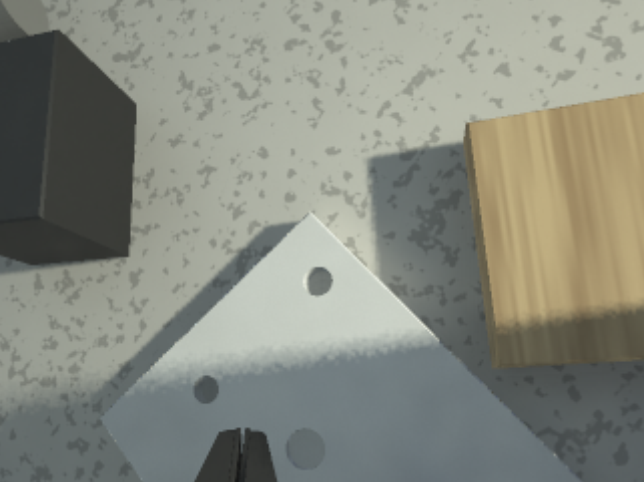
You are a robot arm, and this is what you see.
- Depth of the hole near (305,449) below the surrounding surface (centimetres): 0.3 centimetres
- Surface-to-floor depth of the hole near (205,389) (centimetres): 0.7 centimetres
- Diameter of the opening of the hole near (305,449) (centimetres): 1.2 centimetres
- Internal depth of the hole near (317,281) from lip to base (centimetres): 0.7 centimetres
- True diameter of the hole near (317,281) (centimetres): 1.0 centimetres
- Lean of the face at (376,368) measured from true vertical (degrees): 90 deg
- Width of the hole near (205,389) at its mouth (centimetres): 0.9 centimetres
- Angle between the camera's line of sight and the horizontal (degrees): 70 deg
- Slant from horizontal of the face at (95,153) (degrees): 90 deg
